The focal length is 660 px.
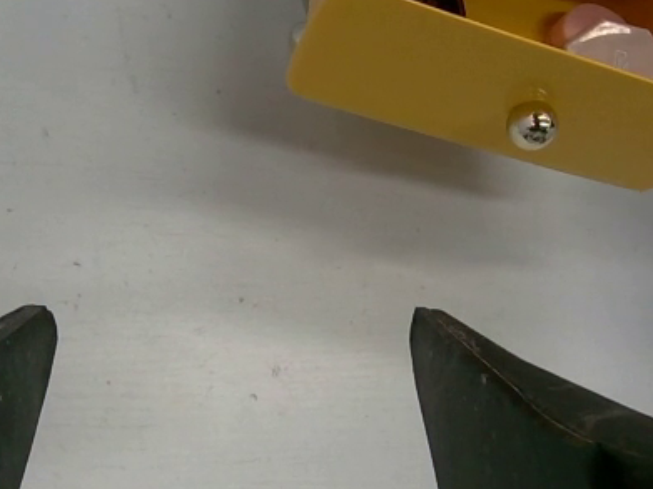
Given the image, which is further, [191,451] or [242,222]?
[242,222]

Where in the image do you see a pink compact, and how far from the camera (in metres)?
[608, 39], 0.350 metres

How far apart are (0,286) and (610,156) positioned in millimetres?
323

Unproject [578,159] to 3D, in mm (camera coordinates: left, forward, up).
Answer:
(-129, 353, 44)

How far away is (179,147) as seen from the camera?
0.395 m

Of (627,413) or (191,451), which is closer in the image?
(627,413)

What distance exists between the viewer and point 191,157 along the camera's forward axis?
396 mm

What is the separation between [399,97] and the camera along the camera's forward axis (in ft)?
1.030

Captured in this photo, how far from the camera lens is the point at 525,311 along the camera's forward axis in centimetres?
45.2

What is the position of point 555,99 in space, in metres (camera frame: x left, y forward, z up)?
(-0.103, 0.309, 0.066)

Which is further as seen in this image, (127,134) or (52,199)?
(127,134)

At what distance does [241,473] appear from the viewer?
34.5cm

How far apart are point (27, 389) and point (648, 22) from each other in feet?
1.325

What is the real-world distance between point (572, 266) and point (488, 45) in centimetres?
24.6

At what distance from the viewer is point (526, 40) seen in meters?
0.278

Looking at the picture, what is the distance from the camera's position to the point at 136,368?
0.342 metres

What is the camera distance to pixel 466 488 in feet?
0.374

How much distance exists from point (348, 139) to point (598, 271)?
204 mm
